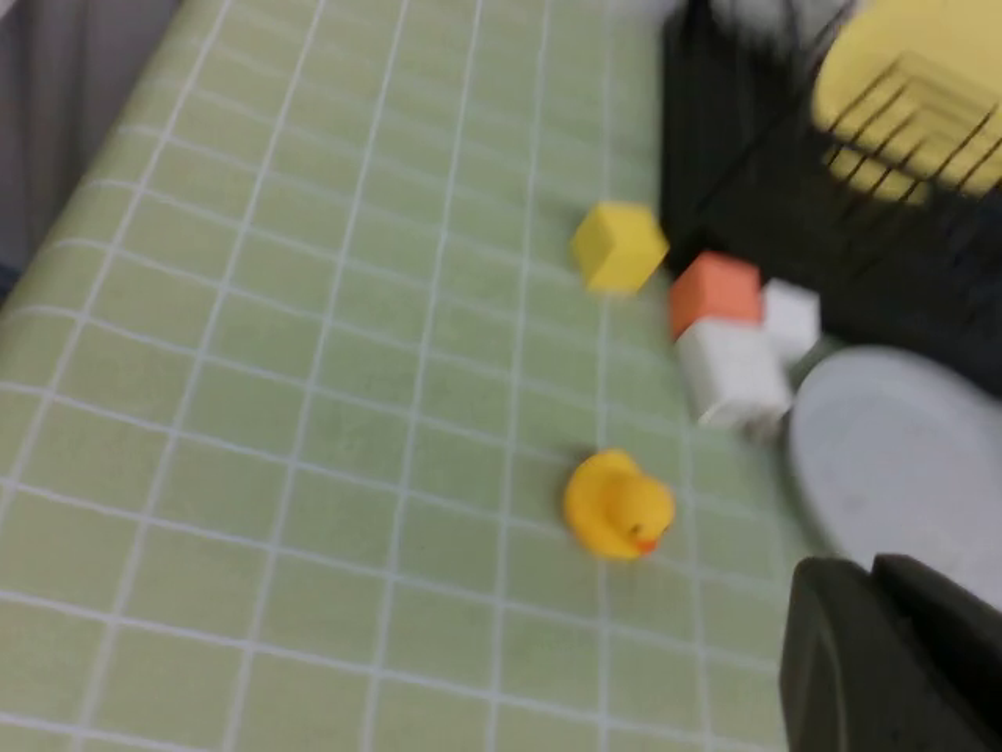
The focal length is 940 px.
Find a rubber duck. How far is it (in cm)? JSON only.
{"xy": [619, 500], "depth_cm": 41.7}
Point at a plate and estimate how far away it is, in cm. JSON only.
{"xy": [901, 456], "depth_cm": 54.8}
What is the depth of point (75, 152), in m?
0.885
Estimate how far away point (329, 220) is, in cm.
49.2
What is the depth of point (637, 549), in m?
0.418
